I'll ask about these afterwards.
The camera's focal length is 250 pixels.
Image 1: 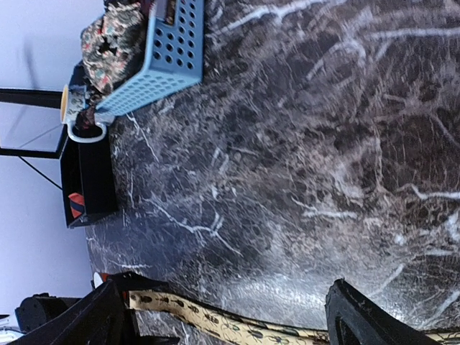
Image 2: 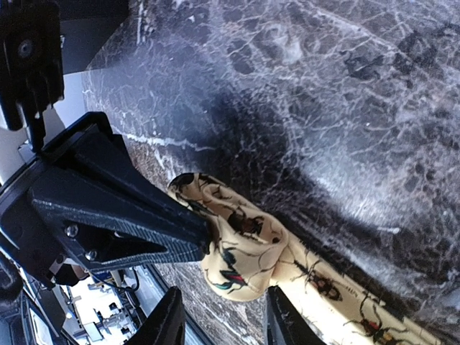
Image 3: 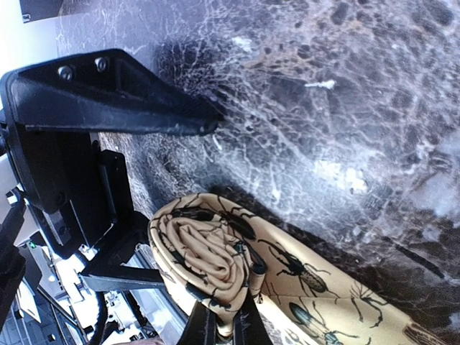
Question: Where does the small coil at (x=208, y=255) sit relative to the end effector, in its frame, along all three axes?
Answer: 0 inches to the left, 1 inch up and 0 inches forward from the fingertips.

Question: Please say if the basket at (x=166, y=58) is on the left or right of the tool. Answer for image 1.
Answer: Left, as far as I can tell.

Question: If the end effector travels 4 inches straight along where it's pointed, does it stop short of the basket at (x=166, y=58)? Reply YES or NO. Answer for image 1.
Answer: YES.

